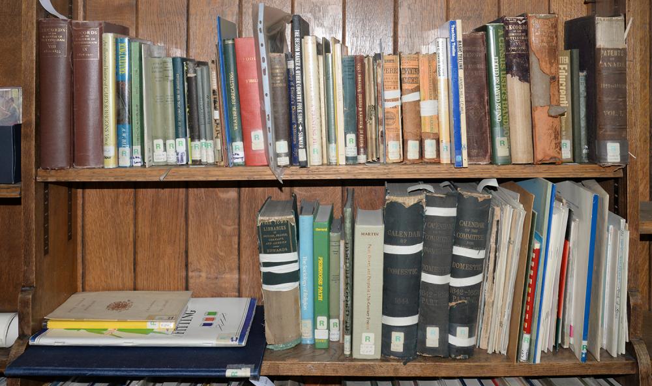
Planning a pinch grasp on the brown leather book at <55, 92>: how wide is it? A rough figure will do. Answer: 49 mm
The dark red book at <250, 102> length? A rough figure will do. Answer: 196 mm
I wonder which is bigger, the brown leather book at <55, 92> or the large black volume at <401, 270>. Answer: the large black volume
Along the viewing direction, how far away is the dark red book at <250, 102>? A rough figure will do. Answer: 1081 mm
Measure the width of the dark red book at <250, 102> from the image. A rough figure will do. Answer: 28 mm
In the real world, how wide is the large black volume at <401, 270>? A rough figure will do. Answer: 56 mm
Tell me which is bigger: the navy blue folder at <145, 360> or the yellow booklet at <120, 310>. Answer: the navy blue folder
